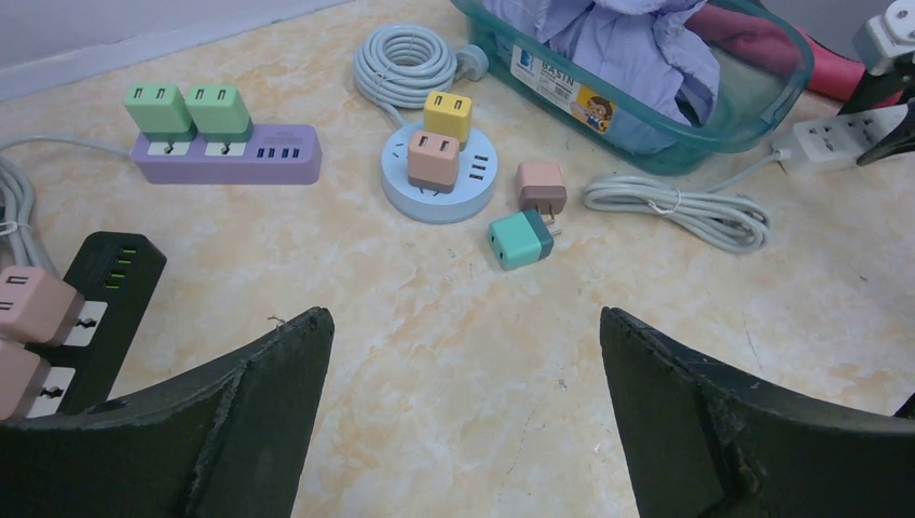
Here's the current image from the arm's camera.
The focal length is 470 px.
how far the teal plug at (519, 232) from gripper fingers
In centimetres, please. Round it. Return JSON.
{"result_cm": 26}
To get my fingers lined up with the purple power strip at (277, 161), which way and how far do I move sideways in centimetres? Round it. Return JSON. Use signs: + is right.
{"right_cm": -17}
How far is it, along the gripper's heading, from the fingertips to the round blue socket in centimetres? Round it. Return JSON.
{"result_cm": 22}
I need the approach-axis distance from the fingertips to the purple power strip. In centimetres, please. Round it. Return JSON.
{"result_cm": 26}
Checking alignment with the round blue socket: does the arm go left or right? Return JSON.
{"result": "left"}
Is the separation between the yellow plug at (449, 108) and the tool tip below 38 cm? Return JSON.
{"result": true}
